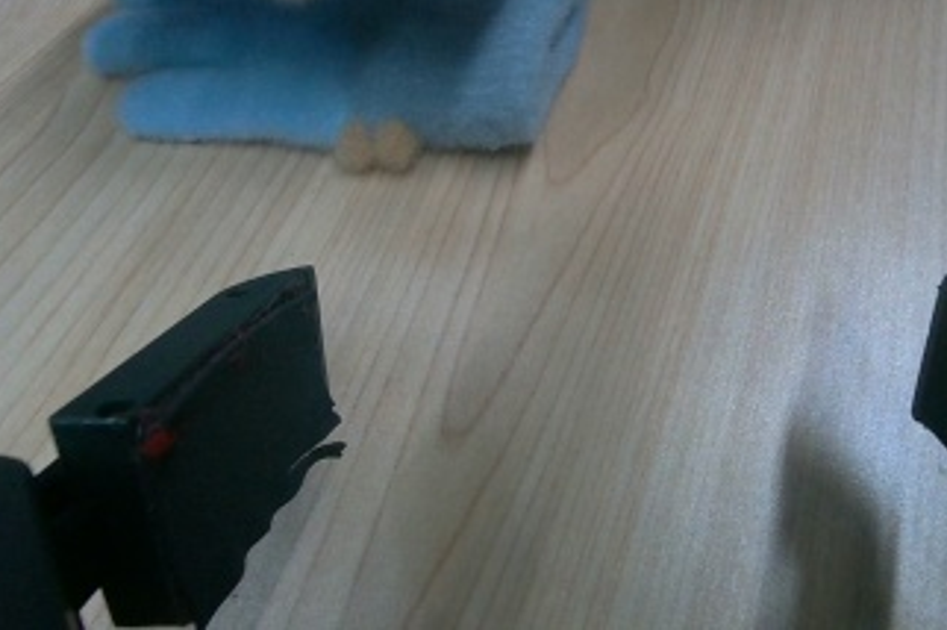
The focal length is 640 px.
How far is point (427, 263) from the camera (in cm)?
13.3
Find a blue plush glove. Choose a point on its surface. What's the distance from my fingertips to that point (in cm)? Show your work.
Where the fingertips would meet: at (616, 319), depth ≈ 11.4 cm
Blue plush glove: at (380, 69), depth ≈ 14.5 cm
Forward = object depth − fingertip depth = 14.5 − 11.4 = 3.1 cm
Right of the fingertips ≈ -5.1 cm
Down from the fingertips ≈ -5.5 cm
Total distance = √(forward² + right² + down²) = √(3.1² + (-5.1)² + (-5.5)²) = 8.1 cm
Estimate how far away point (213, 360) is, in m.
0.067
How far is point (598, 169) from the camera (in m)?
0.143
